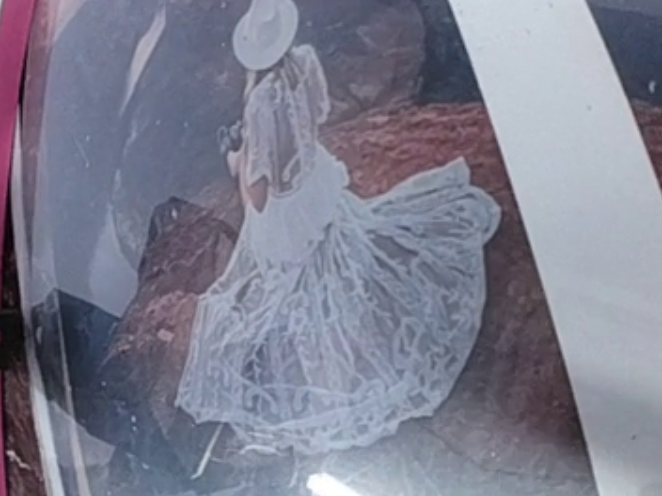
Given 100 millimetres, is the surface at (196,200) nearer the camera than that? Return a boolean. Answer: false
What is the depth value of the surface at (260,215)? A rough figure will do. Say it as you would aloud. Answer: one hundred sixty millimetres
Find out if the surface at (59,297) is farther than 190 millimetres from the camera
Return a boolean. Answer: true
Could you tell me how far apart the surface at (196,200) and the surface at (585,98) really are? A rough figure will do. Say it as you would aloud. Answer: one hundred fourteen millimetres
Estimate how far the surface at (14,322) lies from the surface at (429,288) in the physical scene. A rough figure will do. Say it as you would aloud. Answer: two hundred fifty millimetres
